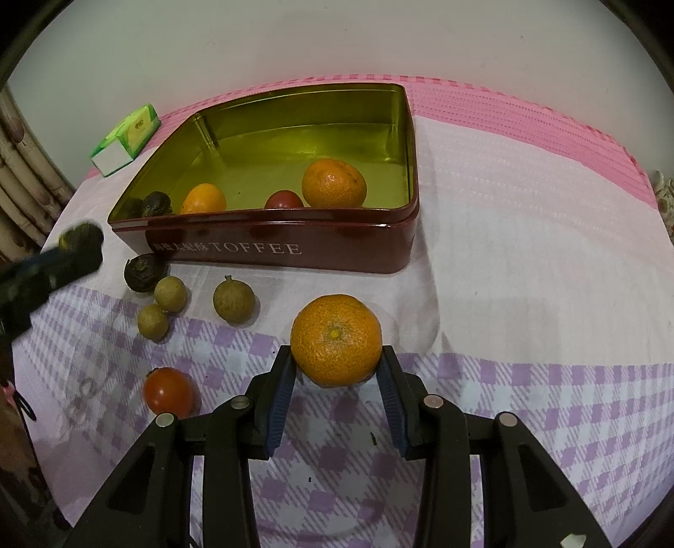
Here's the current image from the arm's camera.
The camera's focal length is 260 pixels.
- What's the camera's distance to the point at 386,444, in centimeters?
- 10.7 centimeters
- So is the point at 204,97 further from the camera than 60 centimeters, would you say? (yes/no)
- No
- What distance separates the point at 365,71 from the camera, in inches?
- 11.8 inches
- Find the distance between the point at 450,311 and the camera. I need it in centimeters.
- 13.0 centimeters
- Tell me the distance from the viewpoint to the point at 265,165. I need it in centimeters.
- 21.5 centimeters
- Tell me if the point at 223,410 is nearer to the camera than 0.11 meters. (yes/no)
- Yes
